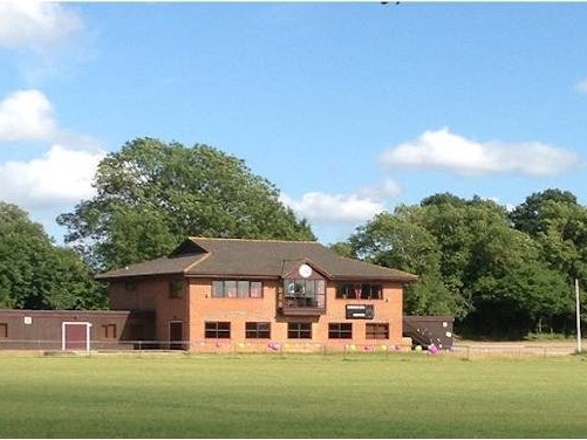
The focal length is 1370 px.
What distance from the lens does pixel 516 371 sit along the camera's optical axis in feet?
172

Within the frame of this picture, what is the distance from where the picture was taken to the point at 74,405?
26.2 metres

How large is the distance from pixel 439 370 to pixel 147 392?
76.6 ft

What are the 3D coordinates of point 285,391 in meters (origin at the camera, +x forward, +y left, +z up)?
(33.20, 0.20, -4.14)

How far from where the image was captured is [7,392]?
30.5 meters

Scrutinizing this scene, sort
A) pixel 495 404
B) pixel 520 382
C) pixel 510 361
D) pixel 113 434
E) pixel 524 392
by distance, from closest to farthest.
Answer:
pixel 113 434 → pixel 495 404 → pixel 524 392 → pixel 520 382 → pixel 510 361

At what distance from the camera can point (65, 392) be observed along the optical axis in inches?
1214

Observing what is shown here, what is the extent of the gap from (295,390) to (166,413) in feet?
32.7

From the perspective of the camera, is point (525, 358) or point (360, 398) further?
point (525, 358)

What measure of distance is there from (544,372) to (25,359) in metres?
23.3

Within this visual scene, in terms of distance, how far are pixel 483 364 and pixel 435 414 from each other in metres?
38.9

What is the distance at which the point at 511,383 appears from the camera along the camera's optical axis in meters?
40.6

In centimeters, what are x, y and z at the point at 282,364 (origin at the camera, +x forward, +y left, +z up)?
(5913, 45, -622)

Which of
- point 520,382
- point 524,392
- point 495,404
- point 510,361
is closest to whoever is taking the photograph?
point 495,404

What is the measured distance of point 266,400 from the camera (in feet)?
94.4

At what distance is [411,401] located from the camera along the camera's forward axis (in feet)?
95.8

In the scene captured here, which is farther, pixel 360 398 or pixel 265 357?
pixel 265 357

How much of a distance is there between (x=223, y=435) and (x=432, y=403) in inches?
384

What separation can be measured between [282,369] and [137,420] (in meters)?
29.6

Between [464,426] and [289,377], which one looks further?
[289,377]

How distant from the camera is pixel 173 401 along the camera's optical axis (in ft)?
91.7

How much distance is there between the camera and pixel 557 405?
93.8 ft

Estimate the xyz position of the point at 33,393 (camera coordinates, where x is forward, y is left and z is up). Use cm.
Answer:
(2999, 564, -378)
